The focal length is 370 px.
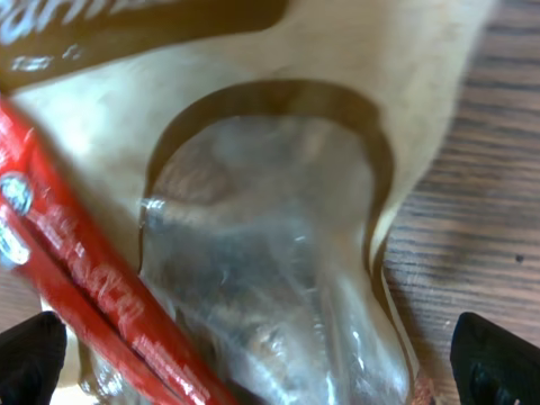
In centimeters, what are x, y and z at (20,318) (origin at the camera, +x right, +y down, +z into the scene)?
(-10.0, 4.7, 14.1)

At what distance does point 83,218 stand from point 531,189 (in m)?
0.106

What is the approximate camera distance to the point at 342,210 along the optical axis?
0.256 ft

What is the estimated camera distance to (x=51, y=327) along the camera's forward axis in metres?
0.083

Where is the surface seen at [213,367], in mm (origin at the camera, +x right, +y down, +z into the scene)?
(-14, 40, 87)

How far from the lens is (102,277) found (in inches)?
3.10

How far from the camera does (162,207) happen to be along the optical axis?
7.7cm

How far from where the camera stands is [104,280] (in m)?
0.079

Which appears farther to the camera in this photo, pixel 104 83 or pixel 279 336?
pixel 279 336

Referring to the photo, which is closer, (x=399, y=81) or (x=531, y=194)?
(x=399, y=81)

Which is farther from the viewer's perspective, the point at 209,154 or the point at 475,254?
the point at 475,254

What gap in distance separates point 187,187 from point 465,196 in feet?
0.230

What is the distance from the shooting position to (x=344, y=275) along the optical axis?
83 mm

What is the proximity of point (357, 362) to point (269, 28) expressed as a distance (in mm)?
72

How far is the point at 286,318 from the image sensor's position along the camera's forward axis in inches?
3.26

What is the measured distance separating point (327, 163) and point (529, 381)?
0.055 m

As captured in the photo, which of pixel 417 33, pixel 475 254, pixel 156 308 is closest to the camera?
pixel 417 33

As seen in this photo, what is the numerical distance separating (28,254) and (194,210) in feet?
0.119

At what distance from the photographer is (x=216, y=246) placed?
7.9 cm

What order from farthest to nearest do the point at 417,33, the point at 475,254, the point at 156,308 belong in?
the point at 475,254 > the point at 156,308 > the point at 417,33

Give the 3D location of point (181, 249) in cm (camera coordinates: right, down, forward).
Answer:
(-2.0, 1.0, 8.1)

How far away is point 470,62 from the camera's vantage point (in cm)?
8.1
